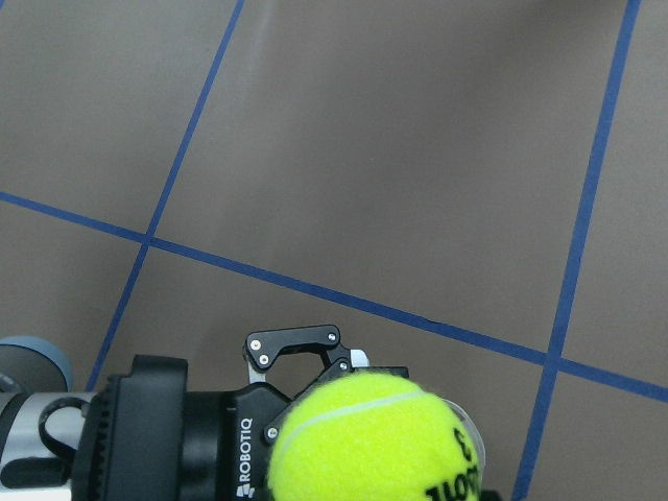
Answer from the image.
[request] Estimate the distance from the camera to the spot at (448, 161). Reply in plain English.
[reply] The camera is 43.3 centimetres from the spot at (448, 161).
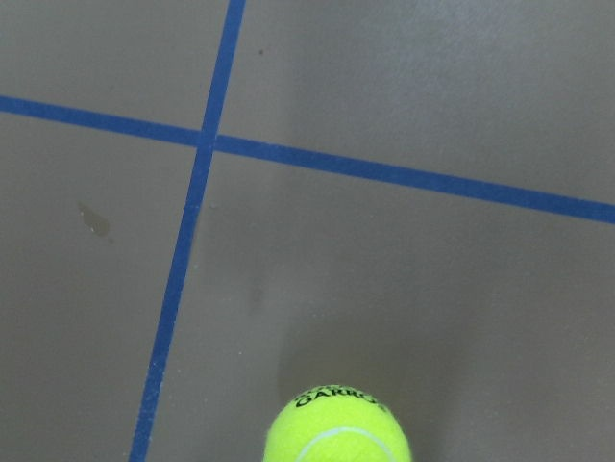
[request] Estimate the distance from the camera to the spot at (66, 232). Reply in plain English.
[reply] The camera is 27.2 centimetres from the spot at (66, 232).
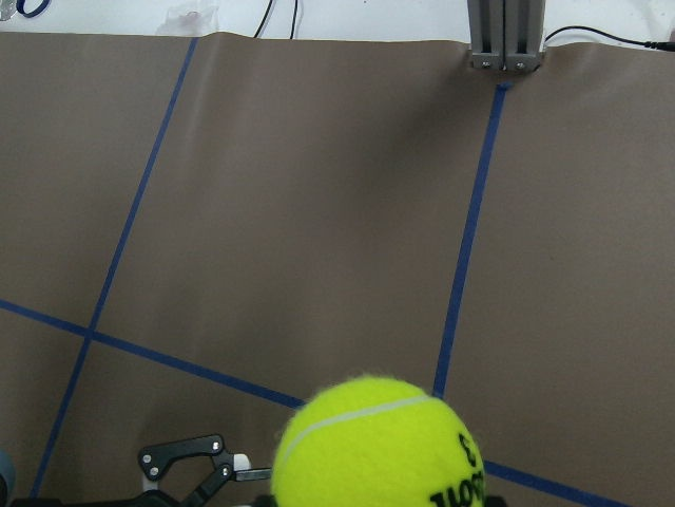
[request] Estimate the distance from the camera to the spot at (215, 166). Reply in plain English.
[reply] The camera is 57.7 centimetres from the spot at (215, 166).
